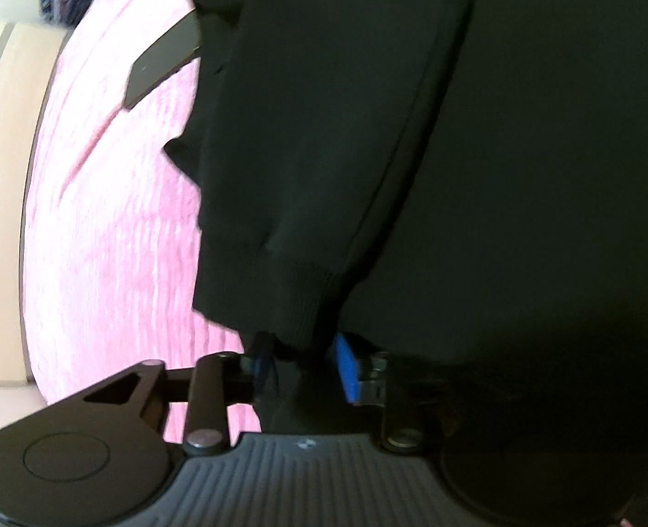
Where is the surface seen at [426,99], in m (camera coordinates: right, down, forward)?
(0.045, -0.071, 0.131)

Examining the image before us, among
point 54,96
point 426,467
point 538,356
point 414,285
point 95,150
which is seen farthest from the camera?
point 54,96

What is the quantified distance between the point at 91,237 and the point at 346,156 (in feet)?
1.291

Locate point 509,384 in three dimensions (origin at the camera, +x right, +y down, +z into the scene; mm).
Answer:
(76, 49, 118)

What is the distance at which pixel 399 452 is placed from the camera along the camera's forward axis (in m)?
0.062

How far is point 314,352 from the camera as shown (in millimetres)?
165

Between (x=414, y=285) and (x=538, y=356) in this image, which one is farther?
(x=414, y=285)

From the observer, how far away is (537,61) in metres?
0.108

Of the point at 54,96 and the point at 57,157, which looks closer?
the point at 57,157

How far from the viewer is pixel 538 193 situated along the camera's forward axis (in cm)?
11.4

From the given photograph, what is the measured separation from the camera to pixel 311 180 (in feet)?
0.522

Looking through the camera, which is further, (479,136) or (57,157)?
(57,157)

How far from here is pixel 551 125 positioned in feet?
0.360

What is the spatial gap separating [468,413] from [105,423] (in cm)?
8.7

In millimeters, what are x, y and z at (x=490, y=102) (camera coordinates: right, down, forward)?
(71, -68, 121)

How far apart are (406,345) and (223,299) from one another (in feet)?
0.339

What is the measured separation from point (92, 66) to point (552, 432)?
32.41 inches

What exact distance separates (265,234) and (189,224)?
0.096 metres

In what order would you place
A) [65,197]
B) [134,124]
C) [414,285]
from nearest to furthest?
[414,285] < [134,124] < [65,197]

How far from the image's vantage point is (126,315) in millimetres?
303

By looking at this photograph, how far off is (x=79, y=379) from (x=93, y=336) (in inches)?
5.60

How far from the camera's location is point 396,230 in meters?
0.150

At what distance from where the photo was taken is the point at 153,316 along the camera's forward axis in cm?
26.9
